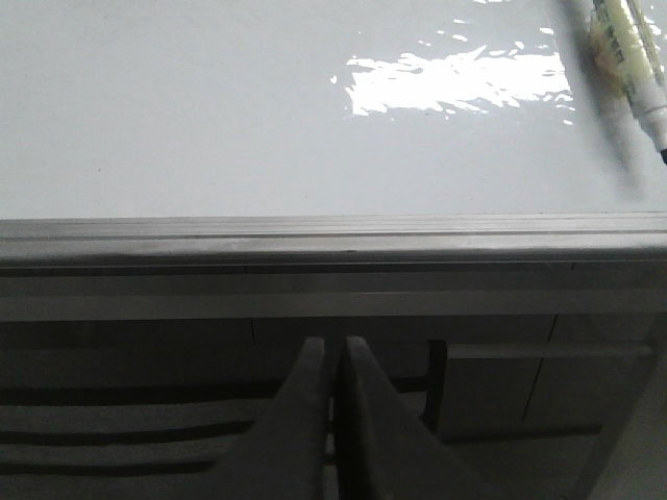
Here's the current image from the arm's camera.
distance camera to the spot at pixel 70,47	10.3 inches.
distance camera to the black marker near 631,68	9.4 inches.
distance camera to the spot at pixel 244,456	2.7 inches.
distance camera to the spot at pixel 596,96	10.1 inches.
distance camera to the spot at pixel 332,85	10.2 inches.
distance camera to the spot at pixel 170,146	9.9 inches.
